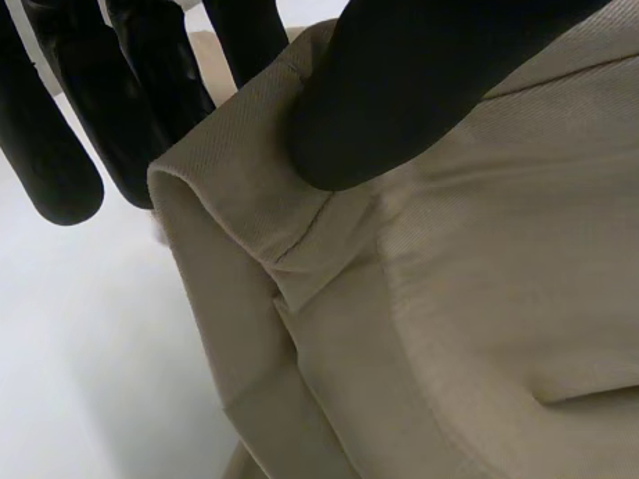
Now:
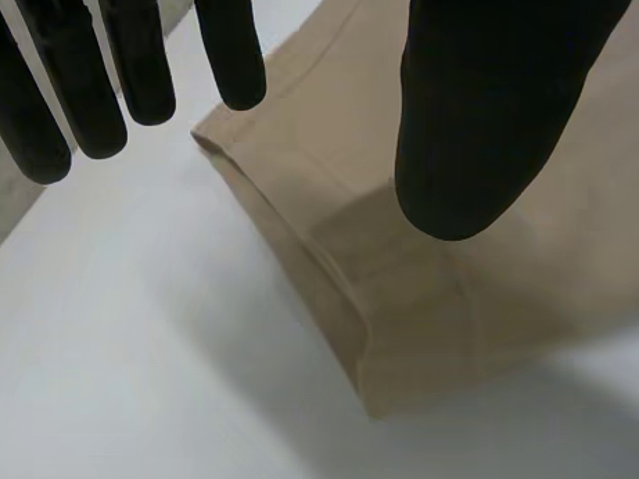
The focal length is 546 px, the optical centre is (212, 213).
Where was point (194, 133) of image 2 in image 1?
hidden
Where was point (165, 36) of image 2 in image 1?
hidden
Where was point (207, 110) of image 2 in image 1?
hidden
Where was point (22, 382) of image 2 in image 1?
out of view
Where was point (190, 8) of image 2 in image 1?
hidden
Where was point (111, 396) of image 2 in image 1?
out of view
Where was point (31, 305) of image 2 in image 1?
out of view
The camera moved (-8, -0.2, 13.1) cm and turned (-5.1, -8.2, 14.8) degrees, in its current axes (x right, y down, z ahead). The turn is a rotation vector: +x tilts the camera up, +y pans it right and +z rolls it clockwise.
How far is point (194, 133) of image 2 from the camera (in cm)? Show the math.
Match in image 1: hidden, so can't triangulate
Depth by eye ≈ 38.1 cm
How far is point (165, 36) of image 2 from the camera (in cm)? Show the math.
Match in image 1: hidden, so can't triangulate
Depth by eye ≈ 57.8 cm
